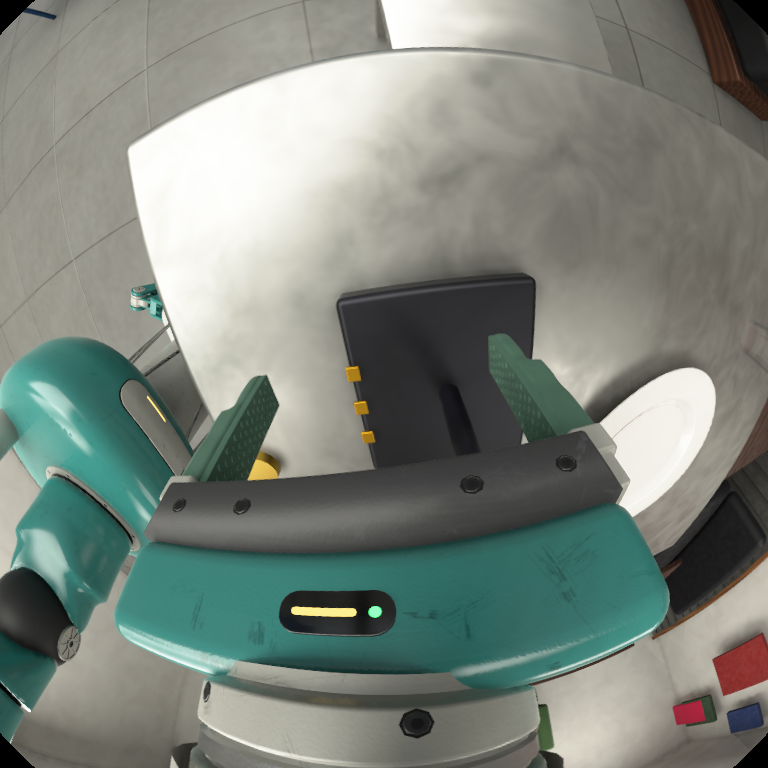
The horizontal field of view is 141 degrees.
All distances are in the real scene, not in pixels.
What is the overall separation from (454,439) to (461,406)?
30mm

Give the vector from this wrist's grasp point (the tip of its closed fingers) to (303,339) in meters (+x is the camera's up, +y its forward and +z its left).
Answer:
(0.028, 0.082, 0.059)

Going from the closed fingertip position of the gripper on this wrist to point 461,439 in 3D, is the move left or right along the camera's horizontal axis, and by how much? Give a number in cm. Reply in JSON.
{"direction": "right", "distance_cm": 4.8}

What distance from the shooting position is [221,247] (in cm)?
19.4

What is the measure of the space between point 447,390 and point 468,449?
6.2cm

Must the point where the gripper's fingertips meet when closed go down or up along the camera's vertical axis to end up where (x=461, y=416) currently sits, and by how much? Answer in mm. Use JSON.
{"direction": "down", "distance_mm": 26}

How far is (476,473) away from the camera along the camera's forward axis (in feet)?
0.20

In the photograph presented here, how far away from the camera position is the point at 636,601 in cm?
2.8

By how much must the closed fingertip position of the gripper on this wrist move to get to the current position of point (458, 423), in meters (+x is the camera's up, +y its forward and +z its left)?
(-0.030, 0.034, -0.049)

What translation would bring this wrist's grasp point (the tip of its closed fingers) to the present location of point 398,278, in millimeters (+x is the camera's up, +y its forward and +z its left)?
(68, 58, -14)

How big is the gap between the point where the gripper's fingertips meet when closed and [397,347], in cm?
6.6

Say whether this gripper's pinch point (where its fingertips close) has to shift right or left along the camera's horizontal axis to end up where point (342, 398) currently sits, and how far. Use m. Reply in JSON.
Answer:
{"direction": "left", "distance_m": 0.032}

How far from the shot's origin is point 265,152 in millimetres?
160

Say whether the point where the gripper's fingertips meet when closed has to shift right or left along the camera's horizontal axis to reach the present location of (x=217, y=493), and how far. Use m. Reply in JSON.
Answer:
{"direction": "left", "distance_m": 0.038}

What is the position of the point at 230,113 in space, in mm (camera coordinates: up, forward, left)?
(188, 141, 107)

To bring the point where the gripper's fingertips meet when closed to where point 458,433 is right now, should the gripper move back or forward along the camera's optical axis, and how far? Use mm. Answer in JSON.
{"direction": "forward", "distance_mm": 27}

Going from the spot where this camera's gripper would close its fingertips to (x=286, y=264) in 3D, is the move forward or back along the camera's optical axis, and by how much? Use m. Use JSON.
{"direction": "forward", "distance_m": 0.051}

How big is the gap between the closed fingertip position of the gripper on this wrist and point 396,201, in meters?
0.12

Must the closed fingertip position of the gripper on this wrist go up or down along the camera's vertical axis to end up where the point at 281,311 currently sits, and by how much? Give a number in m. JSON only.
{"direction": "up", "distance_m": 0.048}
